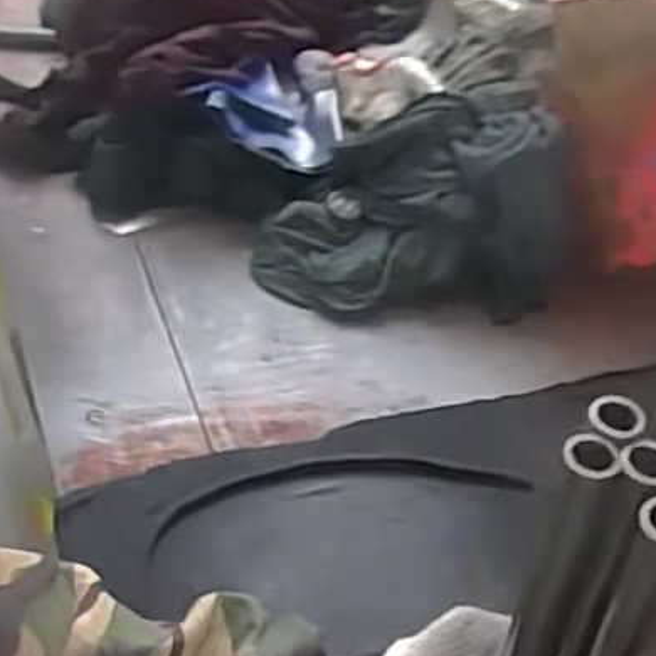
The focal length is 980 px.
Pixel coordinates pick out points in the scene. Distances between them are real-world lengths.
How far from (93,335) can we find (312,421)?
0.571 feet

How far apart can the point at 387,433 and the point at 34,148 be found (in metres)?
0.39

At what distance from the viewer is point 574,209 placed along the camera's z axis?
77.3cm

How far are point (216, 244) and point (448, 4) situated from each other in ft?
1.17

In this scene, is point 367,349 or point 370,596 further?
point 367,349

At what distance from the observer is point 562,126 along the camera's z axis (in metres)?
0.78

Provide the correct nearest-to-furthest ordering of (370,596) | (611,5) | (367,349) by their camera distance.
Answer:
(370,596) → (367,349) → (611,5)

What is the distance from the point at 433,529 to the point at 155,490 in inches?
7.16

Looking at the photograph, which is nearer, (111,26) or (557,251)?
(557,251)

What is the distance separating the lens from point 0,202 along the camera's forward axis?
80.4 centimetres

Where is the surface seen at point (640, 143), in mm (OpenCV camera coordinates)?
(245, -144, 775)

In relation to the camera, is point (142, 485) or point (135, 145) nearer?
point (142, 485)

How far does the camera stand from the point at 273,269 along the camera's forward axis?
0.77m

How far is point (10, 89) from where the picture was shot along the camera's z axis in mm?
878

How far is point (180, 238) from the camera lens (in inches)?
31.13

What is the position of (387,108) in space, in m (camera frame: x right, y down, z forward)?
(0.051, -0.186, 0.848)

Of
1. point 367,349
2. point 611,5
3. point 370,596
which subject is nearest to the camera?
point 370,596

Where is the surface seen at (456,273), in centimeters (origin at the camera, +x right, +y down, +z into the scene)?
(10.0, -4.2, 76.7)

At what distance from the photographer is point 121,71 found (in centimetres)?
80.1

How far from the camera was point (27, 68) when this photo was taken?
0.90 metres

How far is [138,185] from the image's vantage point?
81.6cm

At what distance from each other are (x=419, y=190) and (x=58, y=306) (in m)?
0.29

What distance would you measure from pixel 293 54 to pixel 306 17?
7.4 centimetres
